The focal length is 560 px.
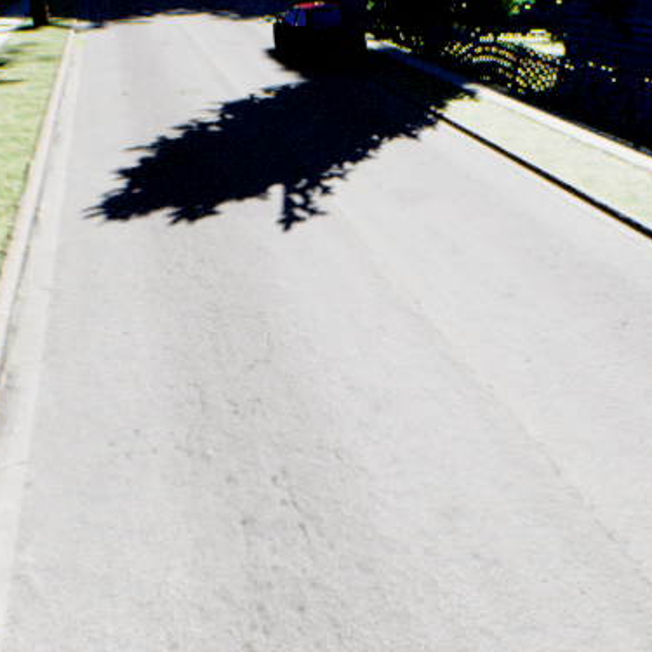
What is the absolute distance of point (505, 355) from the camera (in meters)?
5.77

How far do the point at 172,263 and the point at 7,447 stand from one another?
323cm

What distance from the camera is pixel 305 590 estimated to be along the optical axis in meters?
3.60

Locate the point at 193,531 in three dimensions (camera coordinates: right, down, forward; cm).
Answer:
(-93, 146, 395)

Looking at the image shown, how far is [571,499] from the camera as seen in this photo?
4253 millimetres

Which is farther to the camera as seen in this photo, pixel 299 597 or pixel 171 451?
pixel 171 451

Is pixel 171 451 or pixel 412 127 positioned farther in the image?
pixel 412 127

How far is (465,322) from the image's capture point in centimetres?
626

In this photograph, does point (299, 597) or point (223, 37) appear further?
point (223, 37)

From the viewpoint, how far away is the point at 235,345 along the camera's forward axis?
5772mm

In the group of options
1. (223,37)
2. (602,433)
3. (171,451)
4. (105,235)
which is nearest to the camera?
(171,451)

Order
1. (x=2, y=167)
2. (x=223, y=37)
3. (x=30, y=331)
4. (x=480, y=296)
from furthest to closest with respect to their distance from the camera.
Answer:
(x=223, y=37), (x=2, y=167), (x=480, y=296), (x=30, y=331)

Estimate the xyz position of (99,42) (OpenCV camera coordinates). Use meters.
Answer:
(-8.31, -10.45, 20.91)

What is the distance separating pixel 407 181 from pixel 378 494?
7005mm

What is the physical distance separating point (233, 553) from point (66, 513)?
1.28 m

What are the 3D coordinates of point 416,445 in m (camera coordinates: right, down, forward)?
(0.77, 1.02, 4.67)

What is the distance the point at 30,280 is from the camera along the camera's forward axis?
22.0 ft

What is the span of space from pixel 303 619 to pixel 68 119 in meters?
12.3

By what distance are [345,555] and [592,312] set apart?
4.45 metres

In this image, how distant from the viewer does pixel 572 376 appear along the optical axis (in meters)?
5.52

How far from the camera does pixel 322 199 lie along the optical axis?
30.0ft

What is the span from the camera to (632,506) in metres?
4.21

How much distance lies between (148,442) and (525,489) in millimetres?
3073
